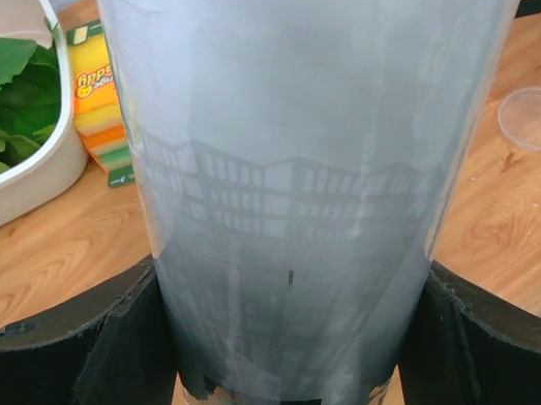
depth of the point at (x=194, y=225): 7.5 cm
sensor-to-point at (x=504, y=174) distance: 37.7 cm
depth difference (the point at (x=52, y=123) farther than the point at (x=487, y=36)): 36.6 cm
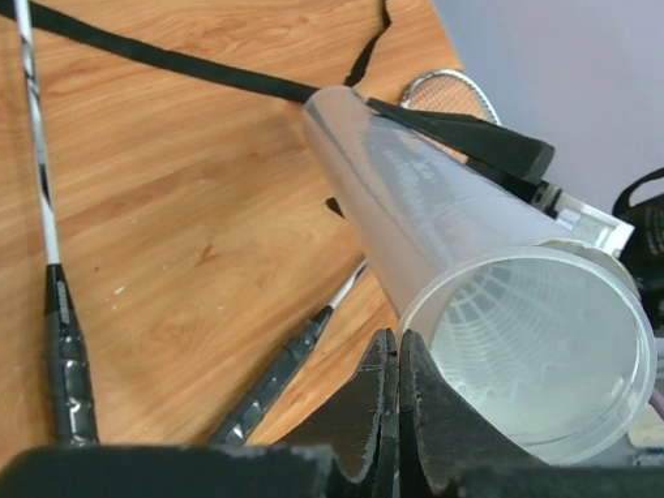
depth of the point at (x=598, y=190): 81.7 cm
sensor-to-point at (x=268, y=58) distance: 56.8 cm
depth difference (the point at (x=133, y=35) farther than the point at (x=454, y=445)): 40.6 cm
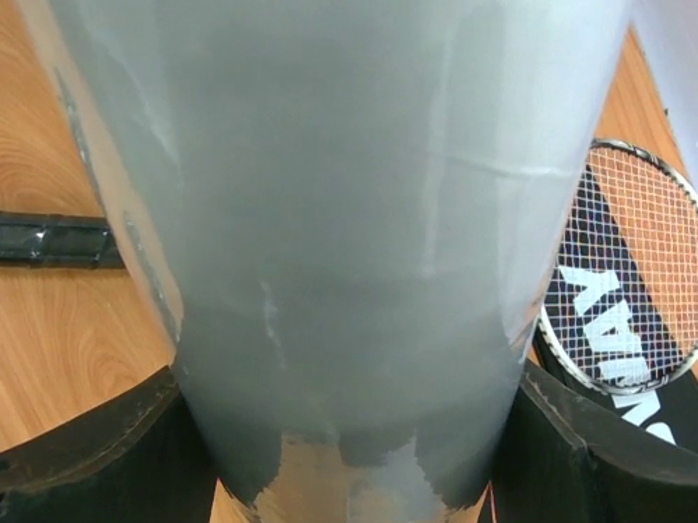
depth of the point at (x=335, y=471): 9.1 cm
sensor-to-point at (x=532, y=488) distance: 9.9 cm
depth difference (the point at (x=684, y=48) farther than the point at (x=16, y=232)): 29.8 cm
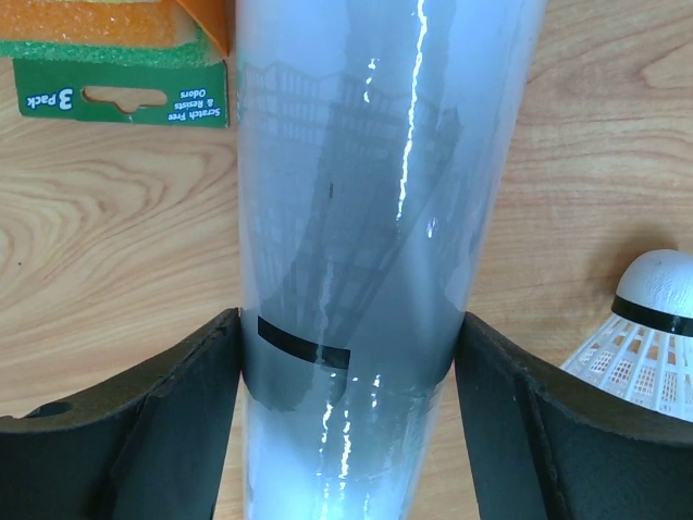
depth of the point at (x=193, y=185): 16.5 cm
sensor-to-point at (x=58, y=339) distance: 20.7 cm
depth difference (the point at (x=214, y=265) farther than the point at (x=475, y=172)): 8.1 cm
